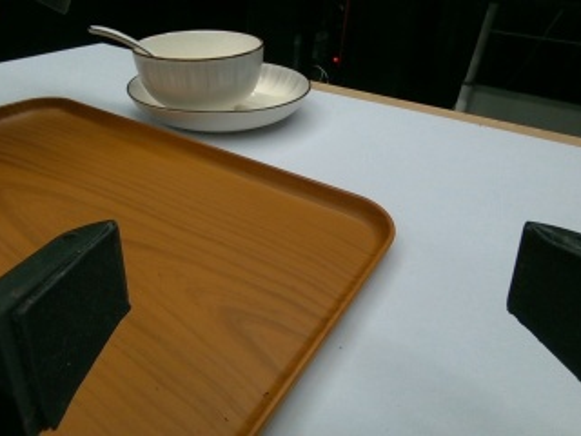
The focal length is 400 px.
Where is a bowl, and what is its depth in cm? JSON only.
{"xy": [200, 73], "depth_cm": 31.4}
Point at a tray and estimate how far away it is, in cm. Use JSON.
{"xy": [256, 246], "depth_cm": 22.7}
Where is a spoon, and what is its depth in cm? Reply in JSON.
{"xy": [129, 40], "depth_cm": 34.8}
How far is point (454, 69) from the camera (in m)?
1.57
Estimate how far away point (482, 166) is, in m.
0.32
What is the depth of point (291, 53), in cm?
181.7
